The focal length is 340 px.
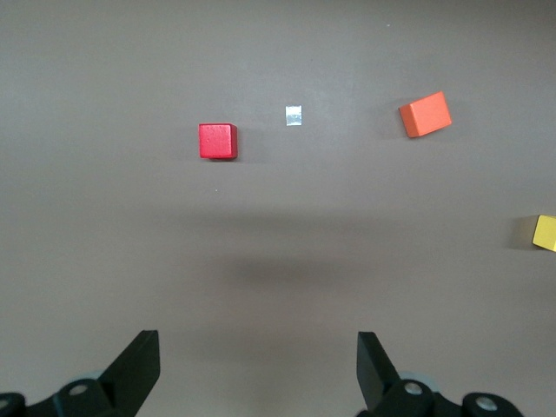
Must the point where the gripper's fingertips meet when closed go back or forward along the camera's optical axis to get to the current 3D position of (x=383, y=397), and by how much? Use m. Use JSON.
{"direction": "back", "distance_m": 0.053}

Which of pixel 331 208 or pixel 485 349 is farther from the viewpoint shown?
pixel 485 349

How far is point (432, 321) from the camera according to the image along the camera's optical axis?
23.04 inches

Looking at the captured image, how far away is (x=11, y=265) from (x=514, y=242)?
0.866 m

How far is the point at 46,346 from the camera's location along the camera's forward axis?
62.0 cm

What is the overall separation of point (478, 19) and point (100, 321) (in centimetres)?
79.2

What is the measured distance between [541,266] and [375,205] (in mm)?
302

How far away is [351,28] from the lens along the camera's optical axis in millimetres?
499

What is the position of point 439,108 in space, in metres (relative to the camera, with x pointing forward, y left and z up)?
(0.475, -0.225, 0.148)

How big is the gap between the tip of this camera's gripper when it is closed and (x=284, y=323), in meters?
0.452

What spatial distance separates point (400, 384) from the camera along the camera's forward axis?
108mm

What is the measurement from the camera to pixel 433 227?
0.553 metres

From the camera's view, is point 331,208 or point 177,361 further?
point 177,361

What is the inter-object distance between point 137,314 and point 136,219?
17.6 cm

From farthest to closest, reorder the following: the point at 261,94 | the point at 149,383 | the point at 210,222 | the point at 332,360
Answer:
1. the point at 332,360
2. the point at 210,222
3. the point at 261,94
4. the point at 149,383

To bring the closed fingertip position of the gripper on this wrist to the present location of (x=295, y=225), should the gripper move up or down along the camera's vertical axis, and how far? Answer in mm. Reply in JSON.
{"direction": "up", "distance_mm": 40}

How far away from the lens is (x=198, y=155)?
0.544m

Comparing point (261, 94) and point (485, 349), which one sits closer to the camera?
point (261, 94)

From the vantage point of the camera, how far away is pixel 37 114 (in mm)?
537

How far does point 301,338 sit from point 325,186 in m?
0.275

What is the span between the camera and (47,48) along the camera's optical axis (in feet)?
1.697

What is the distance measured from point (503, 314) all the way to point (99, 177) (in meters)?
0.727

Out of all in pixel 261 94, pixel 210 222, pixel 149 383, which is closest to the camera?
pixel 149 383

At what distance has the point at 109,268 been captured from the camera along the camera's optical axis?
0.585 metres

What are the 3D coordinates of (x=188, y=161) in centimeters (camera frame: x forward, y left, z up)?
(54.6, 15.0, 8.3)

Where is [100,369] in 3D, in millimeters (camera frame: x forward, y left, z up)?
(625, 338, -295)

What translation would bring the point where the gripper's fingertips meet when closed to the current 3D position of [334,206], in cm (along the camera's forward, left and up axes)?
(38.8, -9.9, 7.2)
